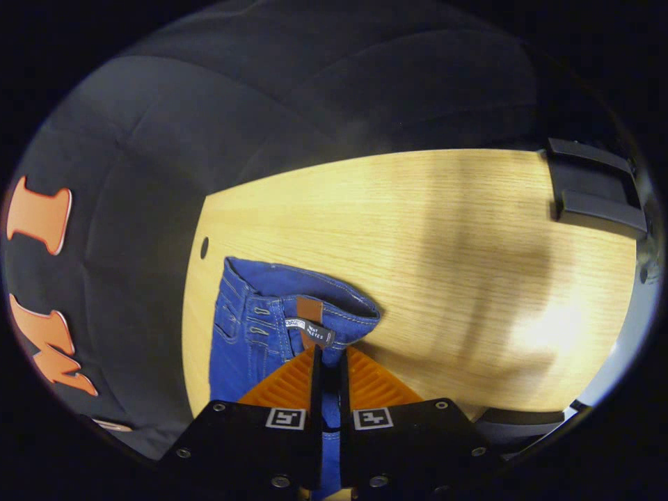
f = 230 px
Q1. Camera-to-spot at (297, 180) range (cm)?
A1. 25.9

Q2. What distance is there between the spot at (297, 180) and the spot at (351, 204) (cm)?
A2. 10.3

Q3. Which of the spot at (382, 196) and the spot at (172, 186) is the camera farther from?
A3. spot at (172, 186)

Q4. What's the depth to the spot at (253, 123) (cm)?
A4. 48.3

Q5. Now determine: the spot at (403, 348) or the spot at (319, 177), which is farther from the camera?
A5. spot at (319, 177)

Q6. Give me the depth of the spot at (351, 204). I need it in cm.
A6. 19.4

